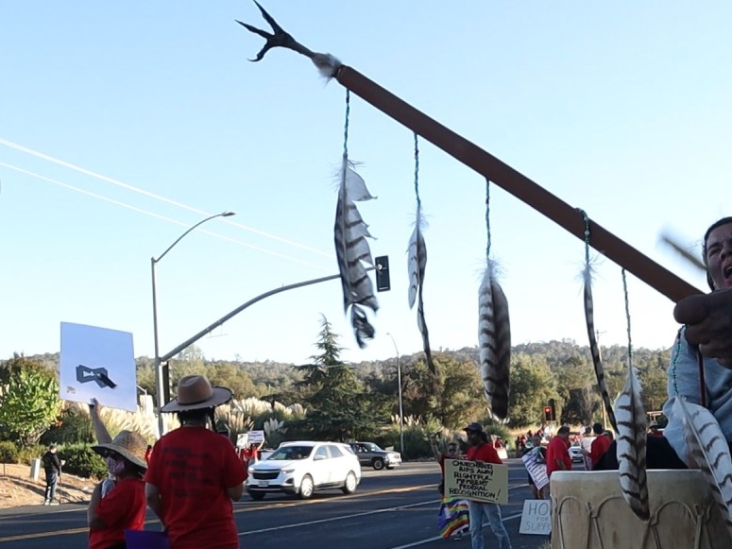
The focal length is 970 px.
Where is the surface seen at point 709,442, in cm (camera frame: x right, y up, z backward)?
(74, -36, -203)

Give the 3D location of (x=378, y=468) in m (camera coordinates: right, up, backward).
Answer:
(0.59, -9.14, -45.45)

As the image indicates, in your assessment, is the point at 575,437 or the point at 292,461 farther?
the point at 575,437

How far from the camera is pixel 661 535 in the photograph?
3.00 m

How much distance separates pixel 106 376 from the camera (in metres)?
10.0

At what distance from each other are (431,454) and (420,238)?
5340 cm

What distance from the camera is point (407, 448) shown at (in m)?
54.8

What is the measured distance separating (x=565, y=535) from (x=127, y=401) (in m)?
8.44

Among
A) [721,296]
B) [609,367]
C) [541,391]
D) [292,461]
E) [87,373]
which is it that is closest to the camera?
[721,296]

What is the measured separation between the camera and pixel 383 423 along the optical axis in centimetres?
5851

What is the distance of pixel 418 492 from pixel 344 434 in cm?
3061

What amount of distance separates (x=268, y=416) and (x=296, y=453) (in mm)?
28480

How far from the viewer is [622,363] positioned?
2.62 meters

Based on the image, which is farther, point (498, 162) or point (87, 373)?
point (87, 373)

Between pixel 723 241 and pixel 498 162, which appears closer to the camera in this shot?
pixel 498 162

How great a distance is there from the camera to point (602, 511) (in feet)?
10.2

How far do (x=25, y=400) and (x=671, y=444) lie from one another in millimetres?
33101

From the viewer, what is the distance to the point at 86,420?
3792 centimetres

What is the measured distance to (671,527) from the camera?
118 inches

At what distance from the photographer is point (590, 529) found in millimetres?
3164

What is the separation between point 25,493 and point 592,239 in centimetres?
2886

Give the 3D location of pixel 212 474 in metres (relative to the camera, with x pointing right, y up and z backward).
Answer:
(-0.91, -1.19, -5.76)

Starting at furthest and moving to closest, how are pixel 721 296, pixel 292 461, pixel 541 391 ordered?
pixel 292 461 > pixel 541 391 > pixel 721 296
